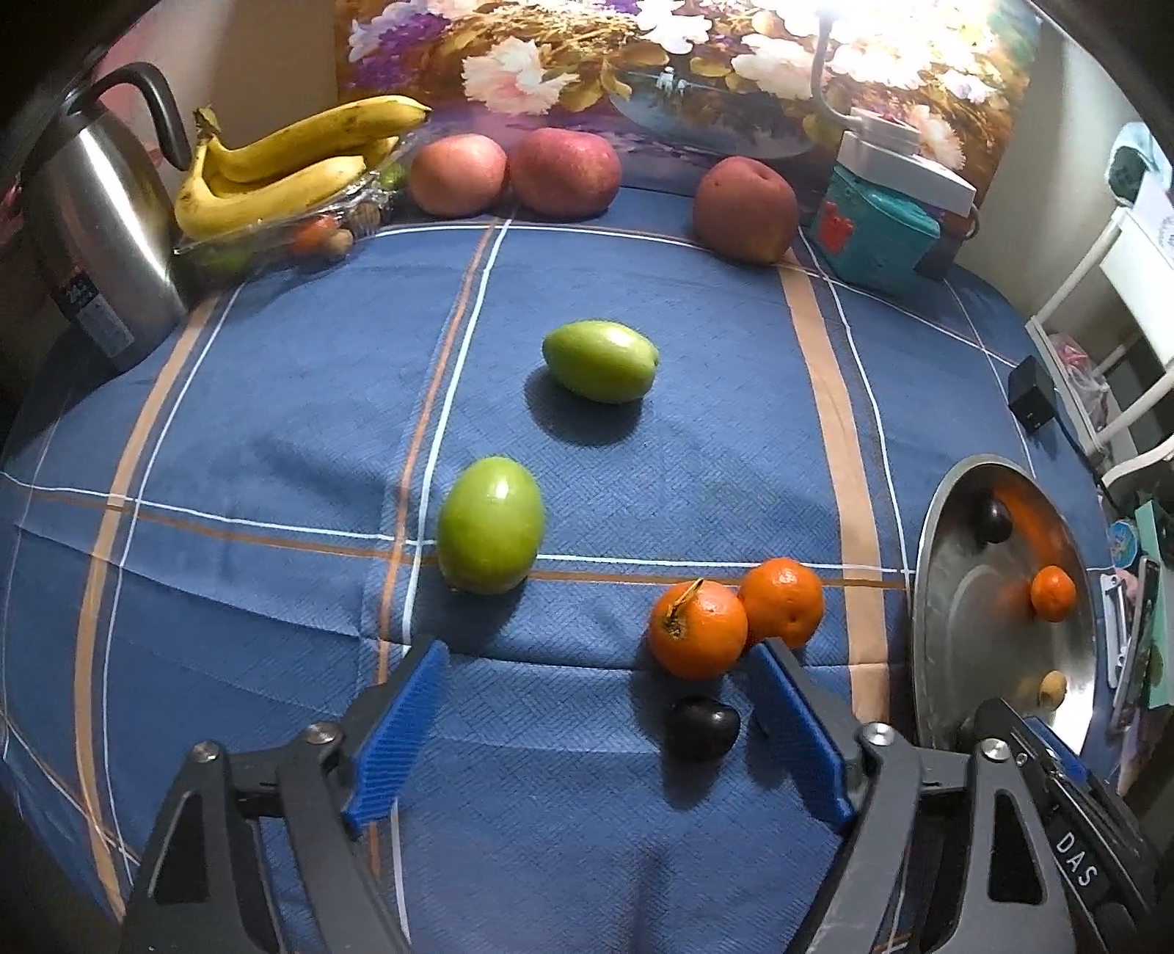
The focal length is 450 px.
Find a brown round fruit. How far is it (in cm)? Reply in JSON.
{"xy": [564, 173], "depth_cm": 22.8}
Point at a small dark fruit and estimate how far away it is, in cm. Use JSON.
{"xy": [703, 730], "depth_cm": 14.0}
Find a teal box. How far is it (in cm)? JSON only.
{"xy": [870, 230], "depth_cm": 22.9}
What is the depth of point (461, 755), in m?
0.14
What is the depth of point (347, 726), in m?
0.07
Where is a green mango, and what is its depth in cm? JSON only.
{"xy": [491, 521], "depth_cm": 14.6}
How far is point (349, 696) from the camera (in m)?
0.15
